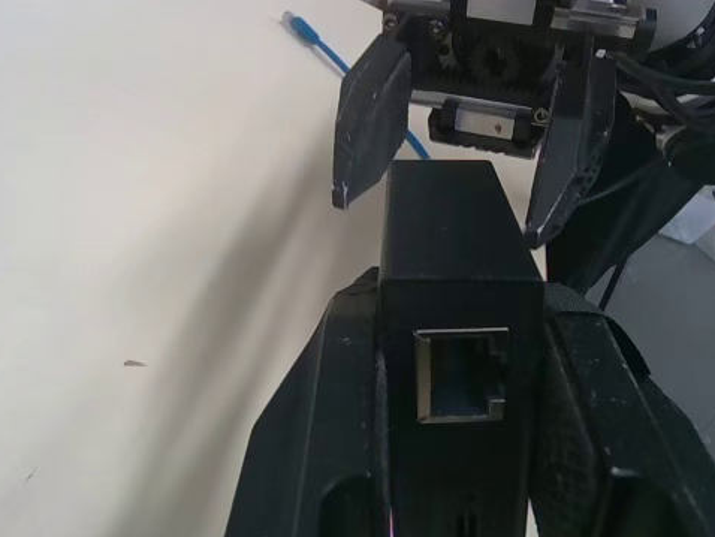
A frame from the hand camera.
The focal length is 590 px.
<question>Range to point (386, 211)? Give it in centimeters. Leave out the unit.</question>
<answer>9.3</answer>
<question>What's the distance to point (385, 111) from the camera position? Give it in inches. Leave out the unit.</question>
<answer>6.2</answer>
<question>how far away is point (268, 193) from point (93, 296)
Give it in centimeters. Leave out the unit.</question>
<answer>10.1</answer>
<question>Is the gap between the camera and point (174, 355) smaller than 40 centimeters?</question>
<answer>Yes.</answer>
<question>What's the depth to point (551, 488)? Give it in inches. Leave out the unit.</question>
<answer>2.8</answer>
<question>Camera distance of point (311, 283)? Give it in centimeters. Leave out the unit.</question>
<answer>25.2</answer>
